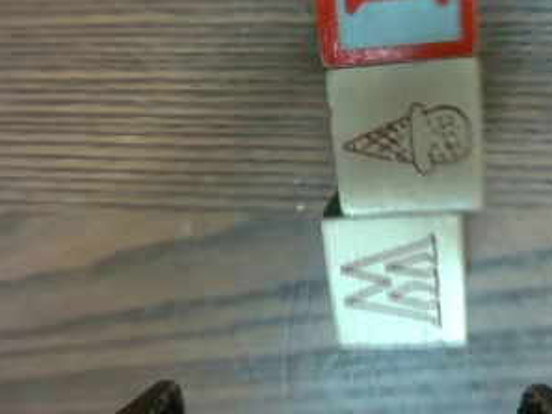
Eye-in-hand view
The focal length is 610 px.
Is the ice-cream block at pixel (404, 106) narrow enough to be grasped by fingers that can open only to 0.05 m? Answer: Yep.
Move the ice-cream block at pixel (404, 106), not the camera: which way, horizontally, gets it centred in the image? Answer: left
